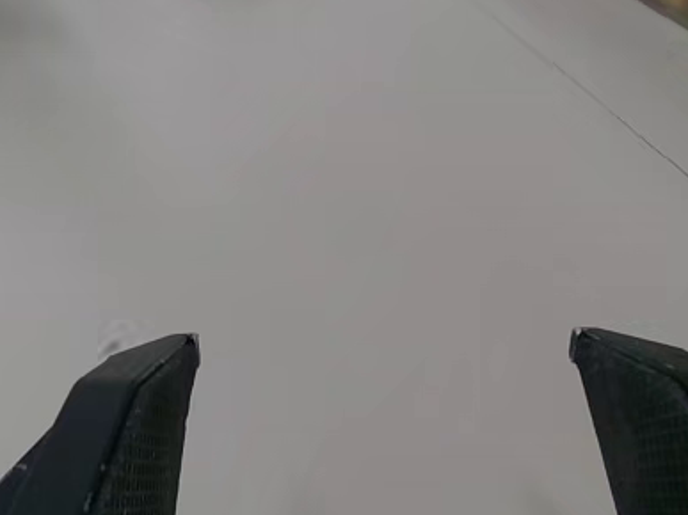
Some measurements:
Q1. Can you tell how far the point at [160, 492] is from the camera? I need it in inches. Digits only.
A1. 3.1

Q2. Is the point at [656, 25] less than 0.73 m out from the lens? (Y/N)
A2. Y.

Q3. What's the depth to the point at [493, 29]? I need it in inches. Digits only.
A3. 13.8

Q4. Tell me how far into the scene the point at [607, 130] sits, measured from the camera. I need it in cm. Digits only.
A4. 30.3

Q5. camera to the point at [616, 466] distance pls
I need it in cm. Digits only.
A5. 9.0

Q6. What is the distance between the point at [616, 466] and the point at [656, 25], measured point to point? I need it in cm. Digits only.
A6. 31.9

